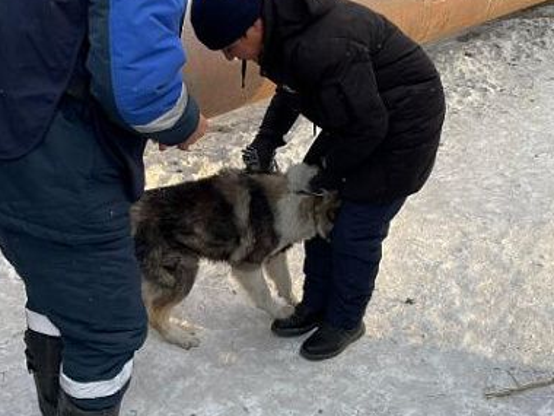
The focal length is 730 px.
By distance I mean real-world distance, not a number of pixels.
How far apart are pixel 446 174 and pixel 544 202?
798 millimetres

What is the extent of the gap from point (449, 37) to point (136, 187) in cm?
804

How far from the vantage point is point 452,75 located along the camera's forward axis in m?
8.10

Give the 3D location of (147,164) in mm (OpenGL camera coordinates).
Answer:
(-952, 322, -5417)

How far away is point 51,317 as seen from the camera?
97.1 inches

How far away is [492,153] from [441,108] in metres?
3.01

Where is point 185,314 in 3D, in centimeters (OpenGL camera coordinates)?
(-51, -60, -409)

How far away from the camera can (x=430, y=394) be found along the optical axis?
11.1 feet

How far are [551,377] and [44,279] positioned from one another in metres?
2.42

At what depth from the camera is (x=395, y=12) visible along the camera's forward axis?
618cm

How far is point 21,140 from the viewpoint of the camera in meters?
2.10

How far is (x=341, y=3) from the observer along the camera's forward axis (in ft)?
10.0

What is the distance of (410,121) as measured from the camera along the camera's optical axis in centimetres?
324

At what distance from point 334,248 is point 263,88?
81.3 inches

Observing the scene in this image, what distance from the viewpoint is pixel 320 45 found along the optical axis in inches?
112

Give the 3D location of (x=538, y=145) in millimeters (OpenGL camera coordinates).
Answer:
(2259, 540, -6382)

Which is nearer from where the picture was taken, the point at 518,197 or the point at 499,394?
the point at 499,394

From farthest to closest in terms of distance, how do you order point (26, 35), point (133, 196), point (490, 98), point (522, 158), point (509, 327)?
point (490, 98)
point (522, 158)
point (509, 327)
point (133, 196)
point (26, 35)

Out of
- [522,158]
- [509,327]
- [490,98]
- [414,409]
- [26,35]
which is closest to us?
[26,35]

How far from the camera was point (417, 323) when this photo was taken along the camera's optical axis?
3940 mm

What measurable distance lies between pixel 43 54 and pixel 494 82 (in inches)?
263

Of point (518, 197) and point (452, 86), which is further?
point (452, 86)

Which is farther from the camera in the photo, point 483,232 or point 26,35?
point 483,232
